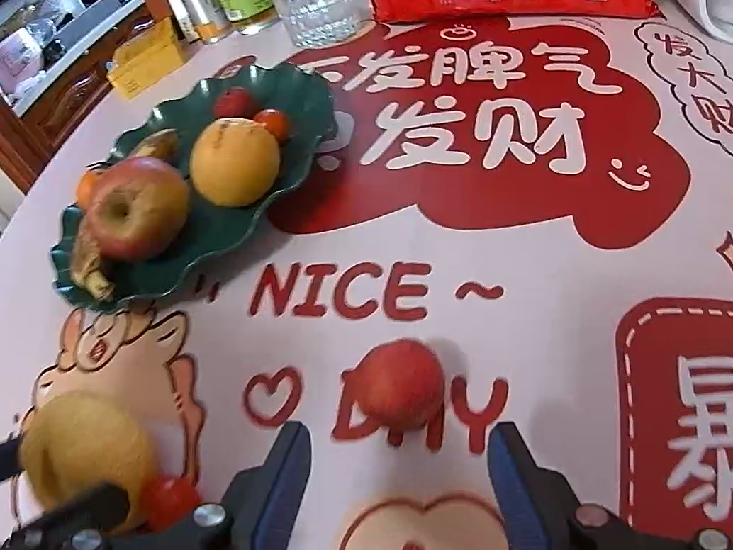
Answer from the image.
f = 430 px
To grab the small red fruit near (398, 379) from the side while staying clear of the cherry tomato near (166, 497), approach from its left or right side, camera's view?
A: left B: right
Answer: B
If a divider is placed between the cherry tomato near (166, 497) and the small red fruit near (398, 379), on which side of it in the image does the small red fruit near (398, 379) end up, left or right?
A: left B: right
Answer: B
